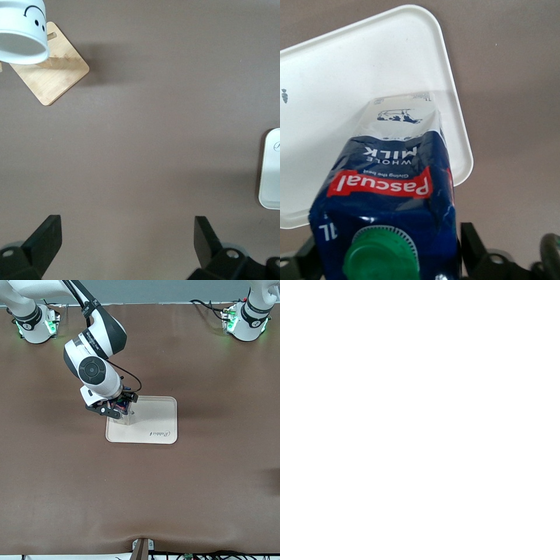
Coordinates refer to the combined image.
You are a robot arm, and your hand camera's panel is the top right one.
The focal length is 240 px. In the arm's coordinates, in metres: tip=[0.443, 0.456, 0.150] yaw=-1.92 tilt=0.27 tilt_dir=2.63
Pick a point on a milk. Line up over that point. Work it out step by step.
Milk: pixel (392, 196)
Going straight down, the gripper lands at: (407, 144)
Error right in the picture ≈ 0.002 m
Error up in the picture ≈ 0.049 m (measured parallel to the ground, though from here the point appears below the landing spot)
Picture right, in the arm's axes = (cos(yaw), sin(yaw)) = (cos(-1.92), sin(-1.92)) = (-0.342, -0.940)
Picture up, in the arm's axes = (-sin(yaw), cos(yaw)) = (0.940, -0.342)
Move = error right * picture right + error up * picture up = 0.002 * (-0.342, -0.940) + 0.049 * (0.940, -0.342) = (0.045, -0.019) m
New position = tip + move = (0.443, 0.456) + (0.045, -0.019) = (0.488, 0.437) m
Length of the move = sqrt(0.045^2 + (-0.019)^2) = 0.049 m
Lined up to begin with (within 0.02 m)? 0.049 >= 0.02, so no
